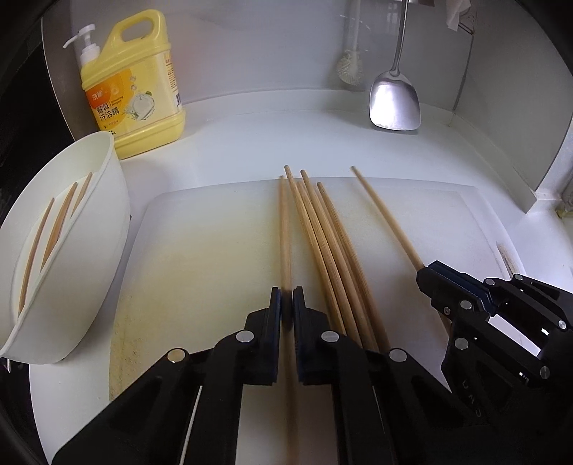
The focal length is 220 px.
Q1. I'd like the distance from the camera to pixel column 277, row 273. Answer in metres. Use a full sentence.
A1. Pixel column 277, row 273 is at a depth of 0.142 m.

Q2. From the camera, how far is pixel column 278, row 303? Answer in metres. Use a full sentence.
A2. The distance from the camera to pixel column 278, row 303 is 0.107 m.

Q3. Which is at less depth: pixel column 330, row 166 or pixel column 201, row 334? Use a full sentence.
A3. Of pixel column 201, row 334 and pixel column 330, row 166, the one nearer the lens is pixel column 201, row 334.

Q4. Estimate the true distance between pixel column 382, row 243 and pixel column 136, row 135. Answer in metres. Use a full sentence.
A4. Between pixel column 382, row 243 and pixel column 136, row 135, the distance is 0.335 m.

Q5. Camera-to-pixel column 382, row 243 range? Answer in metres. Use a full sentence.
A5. Pixel column 382, row 243 lies at roughly 0.154 m from the camera.

